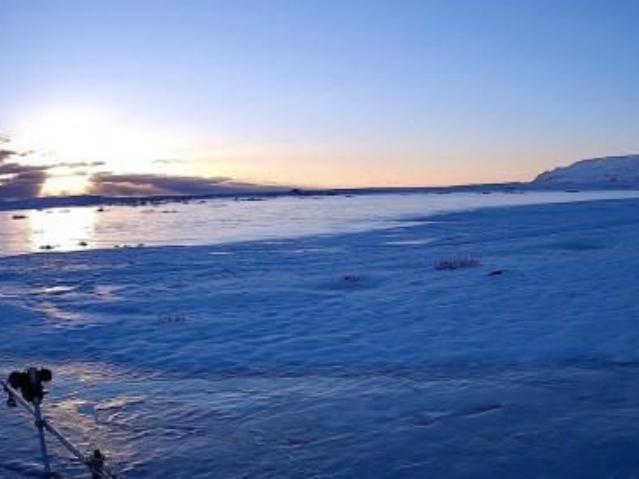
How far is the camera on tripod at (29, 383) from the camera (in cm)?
471.9
